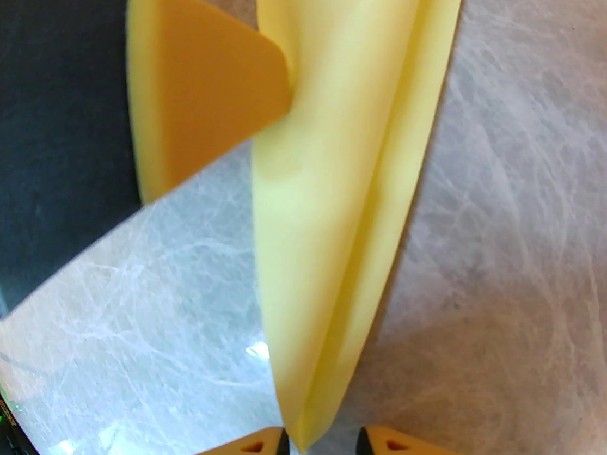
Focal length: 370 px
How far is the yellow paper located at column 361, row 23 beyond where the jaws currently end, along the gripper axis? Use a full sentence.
Ignoring sideways offset, the yellow paper located at column 361, row 23 is ahead of the fingertips along the gripper's axis by 3.6 cm.

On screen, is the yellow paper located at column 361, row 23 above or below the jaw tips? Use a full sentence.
In the picture, the yellow paper located at column 361, row 23 is above the jaw tips.

